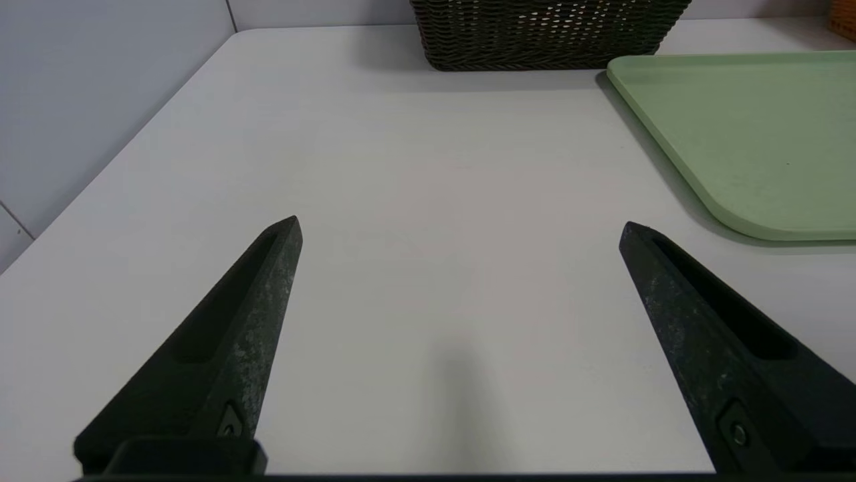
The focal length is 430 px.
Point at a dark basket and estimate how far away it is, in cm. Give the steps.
Location: (483, 34)
Edge pixels: (421, 35), (665, 35)
Size in pixels = 665 - 421 = 244 px
True size ≈ 24.0 cm
Distance = focal length * true size / size in pixels = 430 * 24.0 / 244 = 42.3 cm
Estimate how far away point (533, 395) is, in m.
0.186
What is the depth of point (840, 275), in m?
0.229
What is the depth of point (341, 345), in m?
0.207
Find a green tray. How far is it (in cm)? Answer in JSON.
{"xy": [747, 116], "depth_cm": 35.7}
